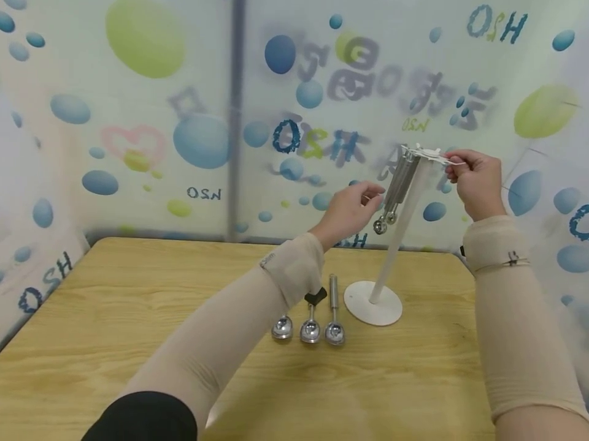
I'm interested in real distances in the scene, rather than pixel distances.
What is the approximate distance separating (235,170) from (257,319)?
0.432 metres

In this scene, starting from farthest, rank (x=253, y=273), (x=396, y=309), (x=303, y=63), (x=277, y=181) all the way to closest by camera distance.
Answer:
(x=277, y=181), (x=396, y=309), (x=303, y=63), (x=253, y=273)

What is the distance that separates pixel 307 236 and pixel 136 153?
481 millimetres

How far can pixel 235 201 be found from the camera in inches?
28.92

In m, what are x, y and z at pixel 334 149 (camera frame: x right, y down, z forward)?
(0.094, -0.187, 0.684)

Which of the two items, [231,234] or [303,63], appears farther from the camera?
[231,234]

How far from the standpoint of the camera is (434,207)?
0.793 meters

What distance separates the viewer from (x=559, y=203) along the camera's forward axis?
0.561 m

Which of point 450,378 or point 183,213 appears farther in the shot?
point 183,213

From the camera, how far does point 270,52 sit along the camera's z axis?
53.6 cm

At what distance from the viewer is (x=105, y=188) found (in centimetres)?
70.0

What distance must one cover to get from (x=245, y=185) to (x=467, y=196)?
484mm

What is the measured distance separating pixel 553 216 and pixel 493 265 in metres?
0.357

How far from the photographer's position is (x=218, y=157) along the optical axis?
66.1cm

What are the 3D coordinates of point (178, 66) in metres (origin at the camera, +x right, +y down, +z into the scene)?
(-0.212, -0.317, 0.558)

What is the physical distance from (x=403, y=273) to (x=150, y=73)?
75.8 cm

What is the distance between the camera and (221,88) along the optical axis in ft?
1.893

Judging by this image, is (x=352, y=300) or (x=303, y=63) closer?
(x=303, y=63)

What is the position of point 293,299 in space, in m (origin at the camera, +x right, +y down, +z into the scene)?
(-0.001, 0.111, 0.372)

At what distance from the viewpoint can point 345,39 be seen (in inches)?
22.14

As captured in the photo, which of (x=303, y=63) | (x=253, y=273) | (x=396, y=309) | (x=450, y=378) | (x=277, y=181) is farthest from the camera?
(x=277, y=181)

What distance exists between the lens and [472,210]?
41.5 cm

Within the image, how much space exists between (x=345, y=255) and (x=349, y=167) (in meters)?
0.265
